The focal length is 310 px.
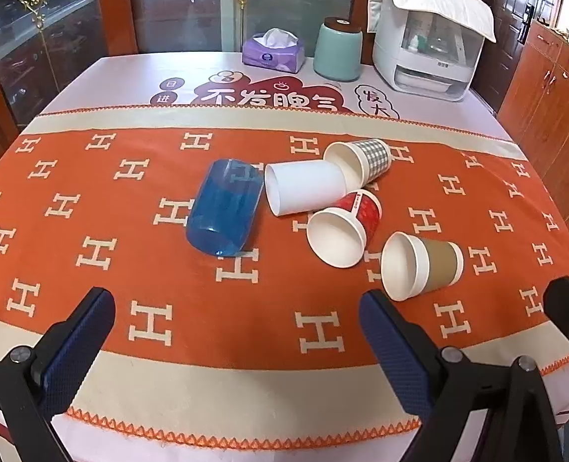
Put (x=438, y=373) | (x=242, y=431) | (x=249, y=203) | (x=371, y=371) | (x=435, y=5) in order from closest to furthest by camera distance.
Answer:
(x=438, y=373) < (x=242, y=431) < (x=371, y=371) < (x=249, y=203) < (x=435, y=5)

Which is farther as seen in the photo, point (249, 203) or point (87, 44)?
point (87, 44)

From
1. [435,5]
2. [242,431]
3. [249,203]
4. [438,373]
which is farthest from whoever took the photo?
[435,5]

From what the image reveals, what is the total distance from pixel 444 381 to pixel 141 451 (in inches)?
11.02

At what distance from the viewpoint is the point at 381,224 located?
413 millimetres

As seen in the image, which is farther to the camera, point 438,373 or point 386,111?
point 386,111

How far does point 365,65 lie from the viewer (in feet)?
2.480

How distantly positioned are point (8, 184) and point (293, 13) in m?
0.808

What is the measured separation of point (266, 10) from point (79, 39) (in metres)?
0.621

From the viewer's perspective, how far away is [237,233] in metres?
0.332

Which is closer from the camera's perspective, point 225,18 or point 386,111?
point 386,111

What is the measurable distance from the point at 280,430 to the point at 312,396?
0.047m

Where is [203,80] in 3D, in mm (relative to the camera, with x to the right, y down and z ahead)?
(-174, -334, 608)

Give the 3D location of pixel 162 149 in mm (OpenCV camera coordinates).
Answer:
(-195, -131, 454)

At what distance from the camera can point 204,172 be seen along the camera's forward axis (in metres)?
0.434

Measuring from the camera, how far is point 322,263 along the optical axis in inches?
14.39

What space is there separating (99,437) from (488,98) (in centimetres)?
366.2

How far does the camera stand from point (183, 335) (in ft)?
0.961

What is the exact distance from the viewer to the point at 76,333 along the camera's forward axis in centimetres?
7.7

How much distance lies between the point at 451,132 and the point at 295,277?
51.3 cm

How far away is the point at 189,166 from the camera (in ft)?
1.433

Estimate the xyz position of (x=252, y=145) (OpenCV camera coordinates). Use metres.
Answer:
(-0.050, -0.137, 0.481)

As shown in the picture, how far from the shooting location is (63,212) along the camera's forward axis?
0.355 m
